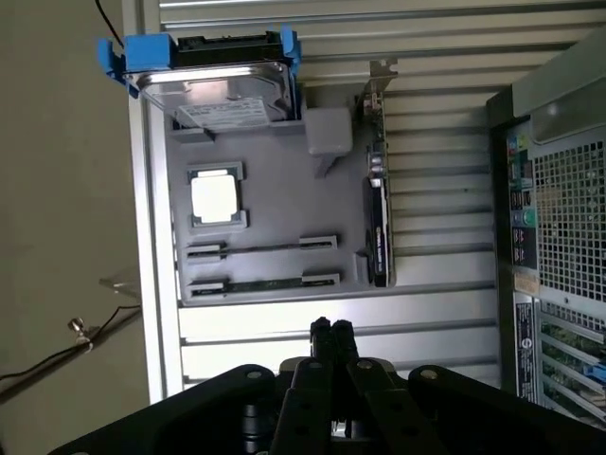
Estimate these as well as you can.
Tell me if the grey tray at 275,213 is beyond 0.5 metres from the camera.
nope
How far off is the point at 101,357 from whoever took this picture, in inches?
~49.0 inches
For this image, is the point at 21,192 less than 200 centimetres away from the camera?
yep
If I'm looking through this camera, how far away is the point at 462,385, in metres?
~0.097 metres
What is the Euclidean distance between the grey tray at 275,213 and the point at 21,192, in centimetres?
~126.8 centimetres
